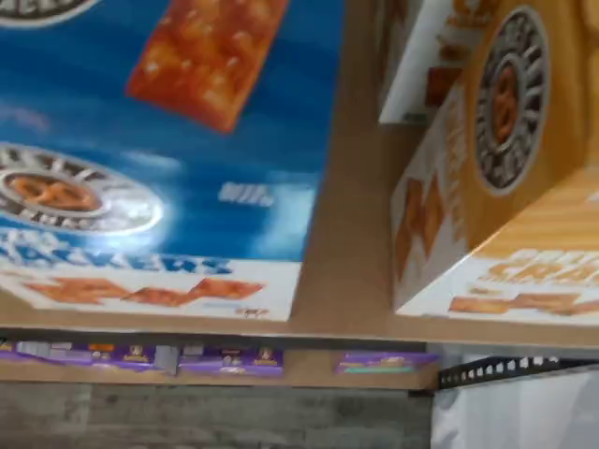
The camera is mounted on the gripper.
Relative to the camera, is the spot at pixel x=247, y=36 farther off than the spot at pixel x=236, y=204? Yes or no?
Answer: no
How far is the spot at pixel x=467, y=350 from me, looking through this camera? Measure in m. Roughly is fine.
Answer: 0.39
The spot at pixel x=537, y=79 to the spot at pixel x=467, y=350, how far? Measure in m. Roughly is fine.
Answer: 0.27
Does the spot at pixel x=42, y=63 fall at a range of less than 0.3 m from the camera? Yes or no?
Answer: yes
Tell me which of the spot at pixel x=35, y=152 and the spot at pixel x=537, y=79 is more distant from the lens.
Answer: spot at pixel x=537, y=79
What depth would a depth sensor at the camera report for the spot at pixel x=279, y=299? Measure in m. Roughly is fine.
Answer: 0.26
